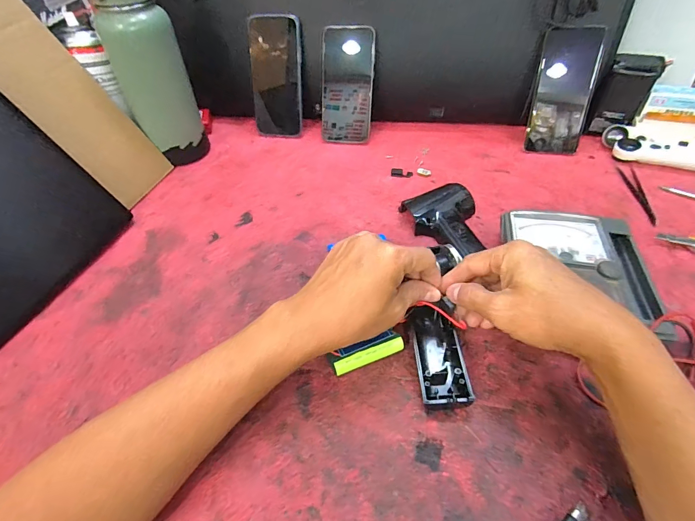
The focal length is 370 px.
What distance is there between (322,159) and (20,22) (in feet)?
1.254

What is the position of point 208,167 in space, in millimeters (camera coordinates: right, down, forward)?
(-210, -140, 557)

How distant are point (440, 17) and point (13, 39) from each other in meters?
0.534

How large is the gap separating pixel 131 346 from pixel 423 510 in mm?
291

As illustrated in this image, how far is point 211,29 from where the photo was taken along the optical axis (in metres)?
0.582

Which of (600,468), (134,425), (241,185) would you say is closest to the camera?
(134,425)

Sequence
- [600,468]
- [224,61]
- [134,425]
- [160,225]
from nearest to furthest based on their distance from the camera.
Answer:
[134,425], [600,468], [160,225], [224,61]

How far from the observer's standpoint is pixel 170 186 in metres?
0.524

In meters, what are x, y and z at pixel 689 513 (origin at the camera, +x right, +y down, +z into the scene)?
(0.180, 0.133, 0.194)

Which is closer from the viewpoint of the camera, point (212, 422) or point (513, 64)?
point (212, 422)

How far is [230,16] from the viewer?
22.66 inches

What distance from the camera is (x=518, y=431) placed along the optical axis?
0.286 m

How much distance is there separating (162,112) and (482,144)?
1.541 ft

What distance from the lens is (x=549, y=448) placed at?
276 mm

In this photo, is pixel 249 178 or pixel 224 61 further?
pixel 224 61

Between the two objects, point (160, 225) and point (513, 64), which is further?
point (513, 64)

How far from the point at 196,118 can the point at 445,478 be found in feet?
1.830

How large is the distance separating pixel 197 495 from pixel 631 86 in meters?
0.787

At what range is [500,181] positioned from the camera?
0.502 metres

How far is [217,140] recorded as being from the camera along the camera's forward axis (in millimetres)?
610

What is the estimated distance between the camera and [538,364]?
0.320 m

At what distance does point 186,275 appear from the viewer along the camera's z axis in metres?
0.415

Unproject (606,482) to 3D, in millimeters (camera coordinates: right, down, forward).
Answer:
(181, 155, 258)
